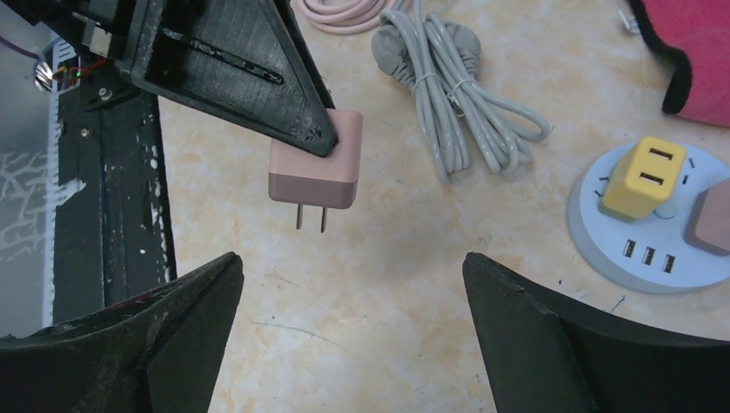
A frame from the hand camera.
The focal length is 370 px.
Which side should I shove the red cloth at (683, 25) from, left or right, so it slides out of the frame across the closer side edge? left
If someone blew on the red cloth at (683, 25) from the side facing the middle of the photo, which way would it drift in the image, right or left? right
